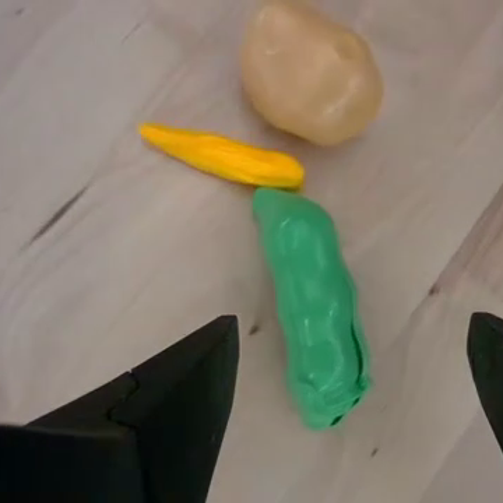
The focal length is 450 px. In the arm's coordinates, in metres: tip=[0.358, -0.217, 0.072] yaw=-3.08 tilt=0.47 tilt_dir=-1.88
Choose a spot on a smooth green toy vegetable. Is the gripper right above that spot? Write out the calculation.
Smooth green toy vegetable: at (327, 375)
Going straight down, the gripper lands at: (306, 324)
Error right in the image ≈ 0.008 m
Error up in the image ≈ -0.019 m
Image right, in the arm's axes = (cos(yaw), sin(yaw)) = (cos(-3.08), sin(-3.08)) = (-0.998, -0.062)
Image up, in the arm's axes = (-sin(yaw), cos(yaw)) = (0.062, -0.998)
Move = error right × image right + error up × image up = 0.008 × (-0.998, -0.062) + (-0.019) × (0.062, -0.998) = (-0.009, 0.018) m
Goal = tip + move = (0.358, -0.217) + (-0.009, 0.018) = (0.349, -0.199) m
Distance to move = √((-0.009)² + 0.018²) = 0.02012 m
Lined up (within 0.02 m)? 0.02012 ≥ 0.02, so no
